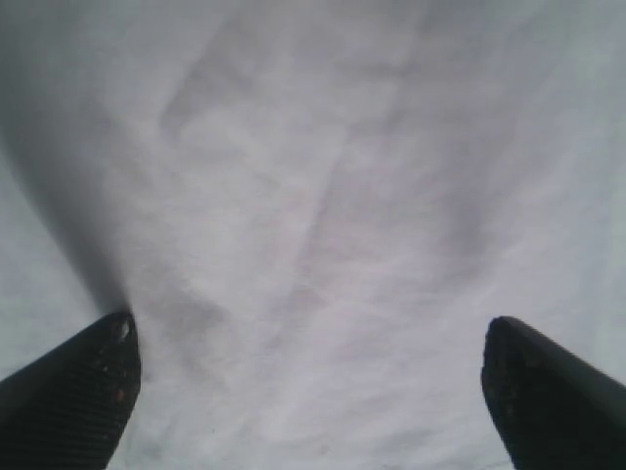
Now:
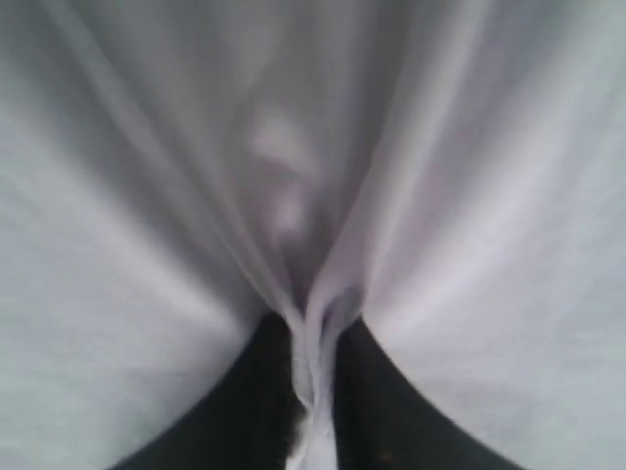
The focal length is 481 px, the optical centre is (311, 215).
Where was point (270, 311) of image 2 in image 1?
moved
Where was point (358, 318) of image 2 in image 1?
moved
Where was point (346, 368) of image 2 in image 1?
on the gripper
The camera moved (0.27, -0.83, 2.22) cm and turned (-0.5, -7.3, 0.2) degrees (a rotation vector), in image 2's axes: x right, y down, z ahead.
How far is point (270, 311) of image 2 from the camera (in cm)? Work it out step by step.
Same point in image 1: it moved, so can't triangulate
Depth by eye ~ 11.6 cm
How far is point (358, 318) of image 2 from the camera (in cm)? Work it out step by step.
Same point in image 1: it moved, so can't triangulate
Depth by eye ~ 11.3 cm
